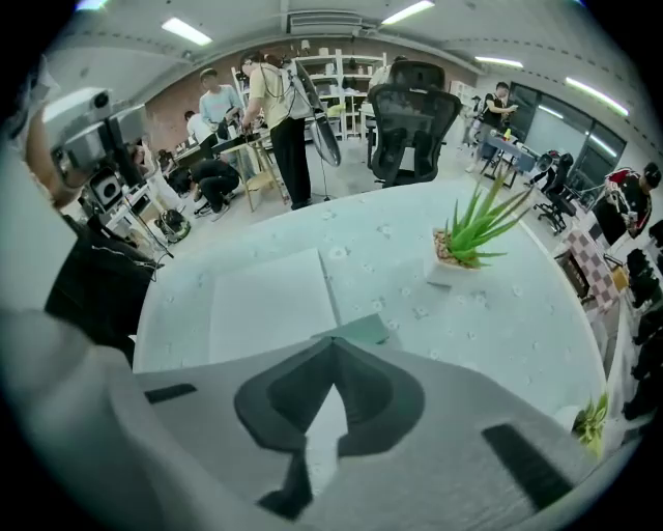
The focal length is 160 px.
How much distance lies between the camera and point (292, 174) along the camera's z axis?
115.0 cm

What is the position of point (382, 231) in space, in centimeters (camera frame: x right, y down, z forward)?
(7.0, -3.9, 21.2)

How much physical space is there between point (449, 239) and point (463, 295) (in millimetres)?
74

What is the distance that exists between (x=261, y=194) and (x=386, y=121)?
64.82 inches

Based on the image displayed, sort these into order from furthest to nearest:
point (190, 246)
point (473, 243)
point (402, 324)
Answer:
point (190, 246) > point (402, 324) > point (473, 243)

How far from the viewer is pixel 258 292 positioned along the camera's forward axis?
175mm

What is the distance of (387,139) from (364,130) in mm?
1408

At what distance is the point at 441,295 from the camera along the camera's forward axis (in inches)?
5.92

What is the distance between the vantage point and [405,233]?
20.6 centimetres

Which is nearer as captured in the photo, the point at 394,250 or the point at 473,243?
the point at 473,243

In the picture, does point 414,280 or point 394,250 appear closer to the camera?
point 414,280

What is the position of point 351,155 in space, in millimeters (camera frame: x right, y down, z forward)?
(313, -1766, 2337)

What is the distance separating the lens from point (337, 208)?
0.253 m

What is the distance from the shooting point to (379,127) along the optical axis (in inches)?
31.48

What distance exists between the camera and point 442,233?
0.141 metres

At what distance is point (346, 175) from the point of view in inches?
74.43

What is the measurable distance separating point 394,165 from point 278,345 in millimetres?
1201

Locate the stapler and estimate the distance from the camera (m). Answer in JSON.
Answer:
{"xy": [358, 329], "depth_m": 0.112}
